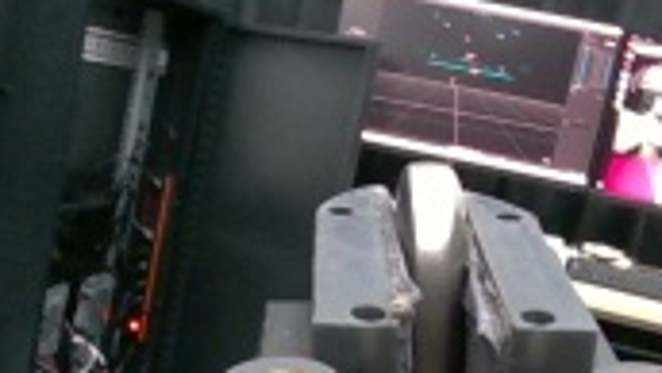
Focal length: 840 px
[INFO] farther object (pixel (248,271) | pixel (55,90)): Pixel (248,271).
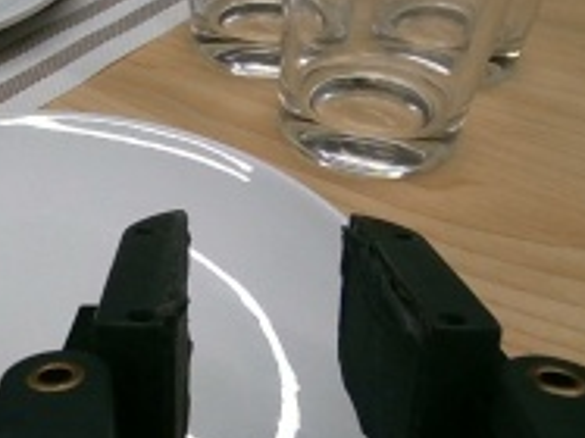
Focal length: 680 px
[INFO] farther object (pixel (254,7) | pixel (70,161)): Pixel (254,7).
